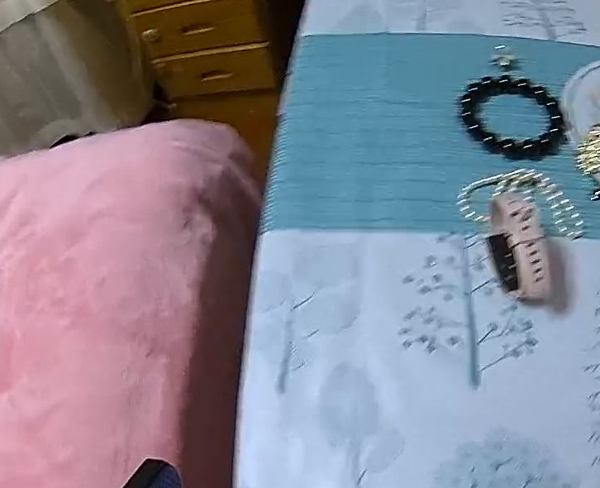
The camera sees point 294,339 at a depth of 320 mm.
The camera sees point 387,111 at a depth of 406 mm.
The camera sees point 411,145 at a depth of 382 mm.
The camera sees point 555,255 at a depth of 311 mm.
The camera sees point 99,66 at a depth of 1190 mm.
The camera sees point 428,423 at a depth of 274 mm.
